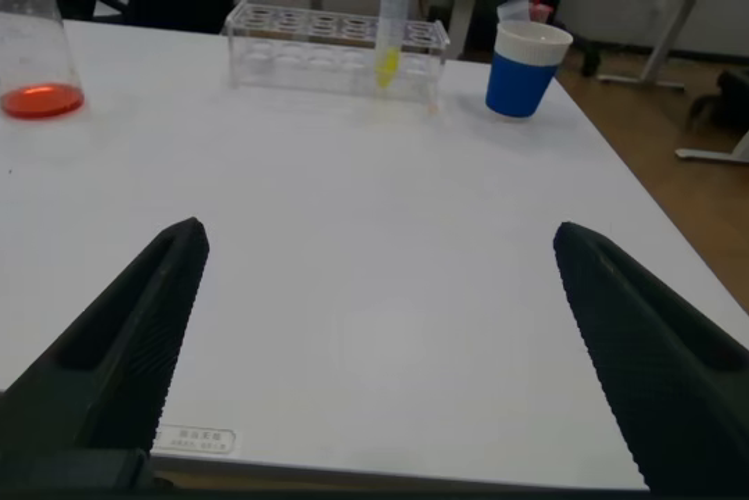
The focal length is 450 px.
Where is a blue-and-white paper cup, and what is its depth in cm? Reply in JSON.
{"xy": [531, 42], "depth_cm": 44.8}
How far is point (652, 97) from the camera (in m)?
2.626
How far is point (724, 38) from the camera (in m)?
3.246
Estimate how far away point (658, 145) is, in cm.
216.3
